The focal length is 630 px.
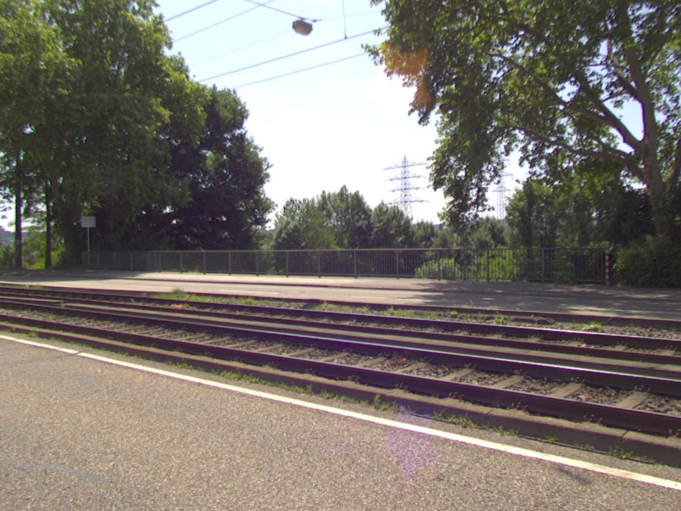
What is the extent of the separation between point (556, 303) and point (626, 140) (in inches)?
296

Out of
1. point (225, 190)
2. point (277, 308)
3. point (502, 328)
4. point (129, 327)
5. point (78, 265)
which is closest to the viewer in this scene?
point (502, 328)

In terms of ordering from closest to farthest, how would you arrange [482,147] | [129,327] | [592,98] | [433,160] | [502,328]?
[502,328], [129,327], [592,98], [482,147], [433,160]

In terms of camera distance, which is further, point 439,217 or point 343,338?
point 439,217

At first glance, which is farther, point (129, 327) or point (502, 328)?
point (129, 327)

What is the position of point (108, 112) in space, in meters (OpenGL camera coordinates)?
(-14.08, 8.38, -37.76)

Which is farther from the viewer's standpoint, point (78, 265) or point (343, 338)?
point (78, 265)

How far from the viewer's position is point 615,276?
20.9 meters

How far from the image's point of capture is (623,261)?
20147 millimetres

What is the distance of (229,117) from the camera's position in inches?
2021

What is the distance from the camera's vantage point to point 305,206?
79.4 m

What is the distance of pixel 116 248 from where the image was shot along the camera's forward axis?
43.7 metres

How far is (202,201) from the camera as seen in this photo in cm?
4927

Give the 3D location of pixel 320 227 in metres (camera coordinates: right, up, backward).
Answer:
(-2.57, 3.39, -79.63)

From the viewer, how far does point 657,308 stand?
597 inches

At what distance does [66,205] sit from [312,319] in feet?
142

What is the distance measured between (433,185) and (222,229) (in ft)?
94.6

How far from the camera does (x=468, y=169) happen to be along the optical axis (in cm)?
2823

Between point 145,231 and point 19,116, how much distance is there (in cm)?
1358

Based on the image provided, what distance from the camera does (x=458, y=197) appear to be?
27057mm

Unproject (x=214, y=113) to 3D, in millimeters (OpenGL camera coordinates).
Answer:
(-10128, 11030, -49974)

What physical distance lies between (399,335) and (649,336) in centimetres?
400

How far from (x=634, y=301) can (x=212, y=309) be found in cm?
1091
